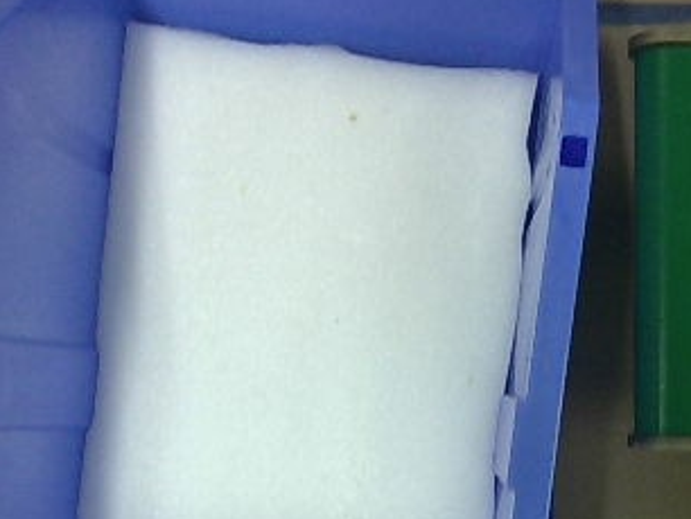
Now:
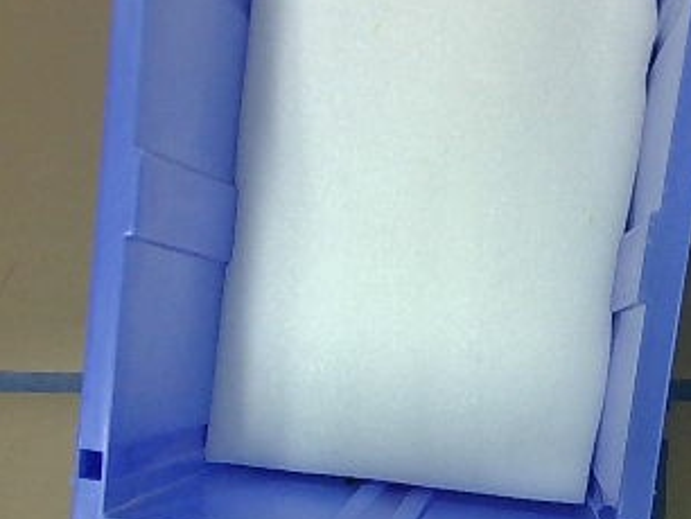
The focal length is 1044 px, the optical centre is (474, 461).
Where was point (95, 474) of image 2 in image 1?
out of view
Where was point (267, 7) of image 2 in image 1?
[129, 165]
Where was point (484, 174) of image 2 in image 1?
[358, 334]
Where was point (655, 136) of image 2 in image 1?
[526, 307]
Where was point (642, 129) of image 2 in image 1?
[519, 288]
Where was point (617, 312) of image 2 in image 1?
[498, 478]
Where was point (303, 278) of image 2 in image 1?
[170, 442]
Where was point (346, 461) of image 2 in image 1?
out of view
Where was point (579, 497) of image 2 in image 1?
out of view
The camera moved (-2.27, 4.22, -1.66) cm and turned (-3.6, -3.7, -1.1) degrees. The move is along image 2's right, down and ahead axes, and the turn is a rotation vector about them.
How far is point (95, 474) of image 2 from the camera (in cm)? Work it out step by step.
In image 1: out of view, so can't triangulate
Depth ≈ 36.9 cm
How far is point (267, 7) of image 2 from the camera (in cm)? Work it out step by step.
In image 1: (129, 165)
Lens distortion: small
Corrected for the turn = (129, 165) rotated by (3.6, 3.7, 1.1) degrees = (203, 93)
Parallax in y = 93 − 7 = 86 px
Pixels from centre = 93 − 461 = -368 px
Depth = (focal length × move down − pixels from centre × move ahead) / parallax = (1044 × 4.22 − (-368) × (-1.66)) / 86 = (4405.68 − 610.88) / 86 = 3794.8 / 86 = 44.1 cm
